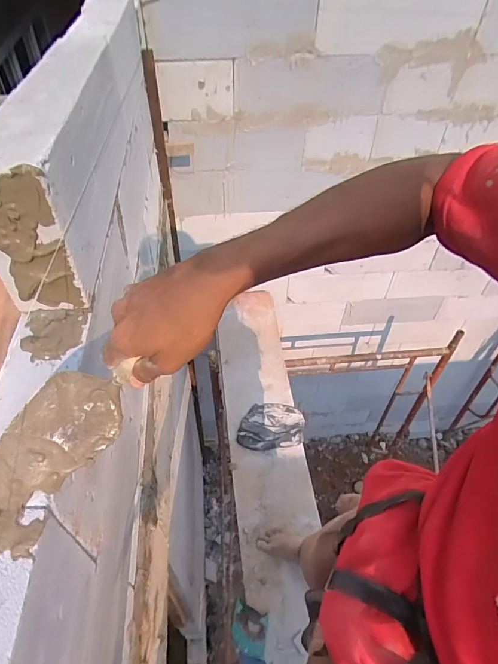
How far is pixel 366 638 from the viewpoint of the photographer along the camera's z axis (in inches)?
14.18

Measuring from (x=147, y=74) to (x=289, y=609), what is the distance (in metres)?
1.791

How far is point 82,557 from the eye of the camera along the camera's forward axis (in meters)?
0.468

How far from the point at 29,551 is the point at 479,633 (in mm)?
372

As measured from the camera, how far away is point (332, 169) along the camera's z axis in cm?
205.3

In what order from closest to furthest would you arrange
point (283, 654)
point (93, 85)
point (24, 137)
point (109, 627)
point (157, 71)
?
point (24, 137) < point (109, 627) < point (93, 85) < point (283, 654) < point (157, 71)

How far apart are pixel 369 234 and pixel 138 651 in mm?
744

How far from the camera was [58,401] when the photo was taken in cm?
39.7

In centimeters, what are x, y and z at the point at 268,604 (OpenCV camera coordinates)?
(6.2, 87.1, 123.9)

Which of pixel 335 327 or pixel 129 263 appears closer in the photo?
pixel 129 263

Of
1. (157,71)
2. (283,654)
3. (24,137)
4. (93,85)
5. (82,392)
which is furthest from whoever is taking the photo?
(157,71)

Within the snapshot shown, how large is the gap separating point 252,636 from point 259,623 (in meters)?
0.038

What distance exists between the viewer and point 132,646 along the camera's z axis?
2.083ft

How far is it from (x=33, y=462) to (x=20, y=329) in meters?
0.232

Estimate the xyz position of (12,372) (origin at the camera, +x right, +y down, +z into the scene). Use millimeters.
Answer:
(-296, 51, 494)

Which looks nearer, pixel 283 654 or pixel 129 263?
pixel 129 263

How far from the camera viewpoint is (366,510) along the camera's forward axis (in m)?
0.503

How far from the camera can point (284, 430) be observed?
166.8 centimetres

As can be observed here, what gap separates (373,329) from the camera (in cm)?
269.3

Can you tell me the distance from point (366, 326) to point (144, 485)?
212.7 centimetres

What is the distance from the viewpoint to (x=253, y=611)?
1.201m

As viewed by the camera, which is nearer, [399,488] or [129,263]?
[399,488]

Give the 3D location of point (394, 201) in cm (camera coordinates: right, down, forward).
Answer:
(12.3, -10.9, 35.6)
